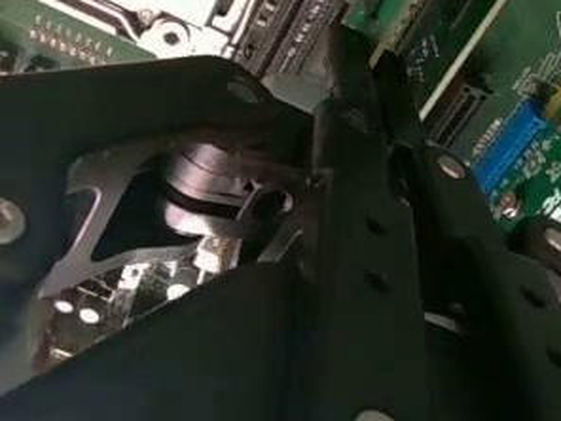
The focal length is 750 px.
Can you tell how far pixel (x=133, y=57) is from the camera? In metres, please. 0.20 m
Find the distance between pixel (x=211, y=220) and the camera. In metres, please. 0.11 m
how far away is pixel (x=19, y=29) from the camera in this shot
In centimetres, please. 19 cm
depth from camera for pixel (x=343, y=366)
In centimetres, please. 7 cm
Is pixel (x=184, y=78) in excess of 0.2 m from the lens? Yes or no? No
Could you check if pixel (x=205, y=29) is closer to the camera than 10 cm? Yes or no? No
